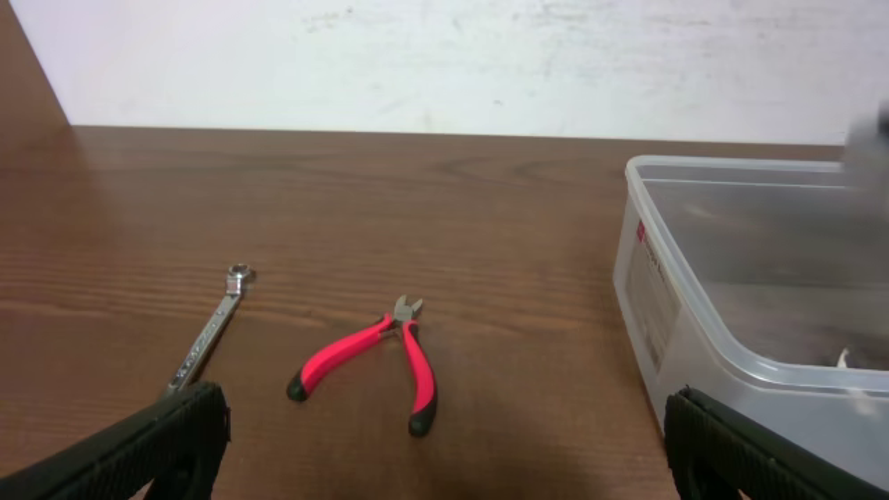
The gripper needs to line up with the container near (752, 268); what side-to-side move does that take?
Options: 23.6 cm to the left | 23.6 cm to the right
23.6 cm to the right

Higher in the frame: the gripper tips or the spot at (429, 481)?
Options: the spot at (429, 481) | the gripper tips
the gripper tips

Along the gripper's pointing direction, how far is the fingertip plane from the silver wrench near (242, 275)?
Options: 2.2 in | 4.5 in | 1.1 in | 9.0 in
9.0 in

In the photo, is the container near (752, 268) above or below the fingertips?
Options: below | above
above

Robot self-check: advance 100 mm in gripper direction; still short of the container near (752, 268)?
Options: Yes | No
Yes

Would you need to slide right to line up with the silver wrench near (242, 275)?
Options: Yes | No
No

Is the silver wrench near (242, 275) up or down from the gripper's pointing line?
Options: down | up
down

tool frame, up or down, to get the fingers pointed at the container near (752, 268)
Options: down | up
down

